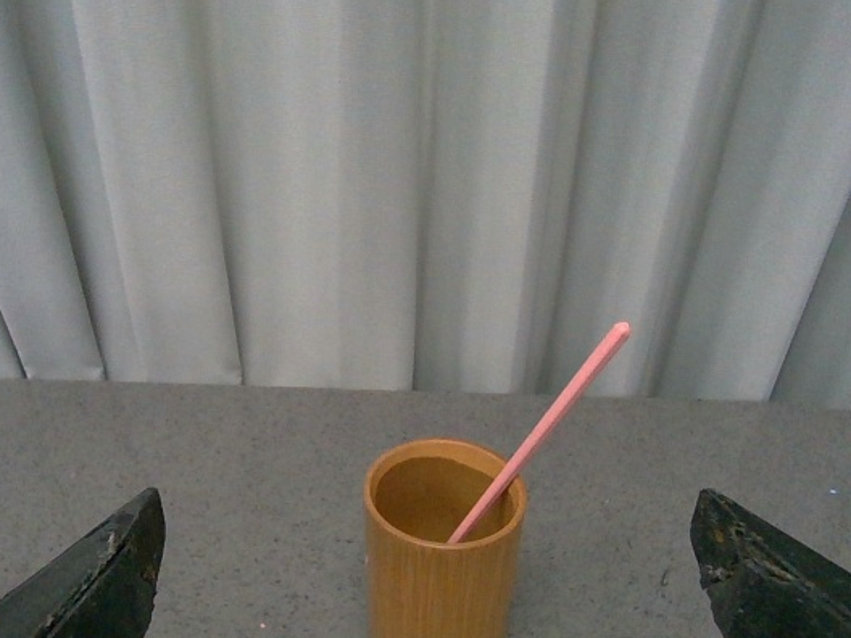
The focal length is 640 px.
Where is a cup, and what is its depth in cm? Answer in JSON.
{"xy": [439, 595], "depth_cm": 31.0}
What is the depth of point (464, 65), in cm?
51.0
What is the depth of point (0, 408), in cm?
61.1
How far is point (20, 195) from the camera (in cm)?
54.3
